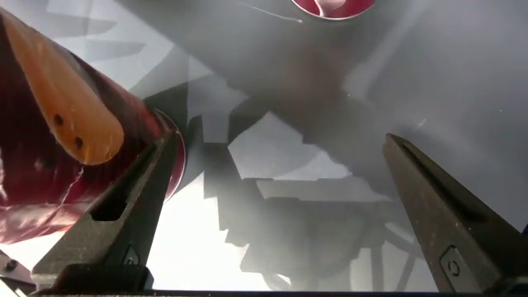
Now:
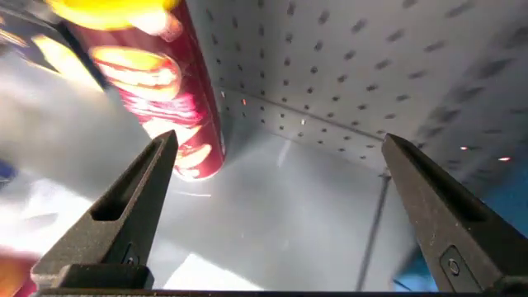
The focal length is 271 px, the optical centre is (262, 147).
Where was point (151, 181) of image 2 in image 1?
on the gripper
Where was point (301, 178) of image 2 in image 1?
[428, 16]
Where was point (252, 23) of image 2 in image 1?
out of view
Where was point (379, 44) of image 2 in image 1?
out of view
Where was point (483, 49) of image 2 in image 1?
out of view
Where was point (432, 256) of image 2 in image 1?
on the gripper
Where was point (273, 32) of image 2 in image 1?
out of view
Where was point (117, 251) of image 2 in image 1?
on the gripper
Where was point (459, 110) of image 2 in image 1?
out of view
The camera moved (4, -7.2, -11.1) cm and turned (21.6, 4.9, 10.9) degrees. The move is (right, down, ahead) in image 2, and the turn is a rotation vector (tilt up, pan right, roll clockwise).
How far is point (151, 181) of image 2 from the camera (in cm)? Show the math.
Match in image 1: it moves with the camera, so can't triangulate
Depth ~ 9.1 cm
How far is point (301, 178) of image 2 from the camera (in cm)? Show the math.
Match in image 1: (428, 16)
Lens distortion: small
Corrected for the turn = (428, 16) rotated by (-21.6, -4.9, -10.9) degrees = (367, 108)
Parallax in y = 108 - 178 = -70 px
Pixels from centre = 108 - 147 = -39 px
Depth = (focal length * move down - pixels from centre * move ahead) / parallax = (271 * (-7.2) - (-39) * (-11.1)) / (-70) = (-1951.2 - 432.9) / (-70) = -2384.1 / (-70) = 34.1 cm
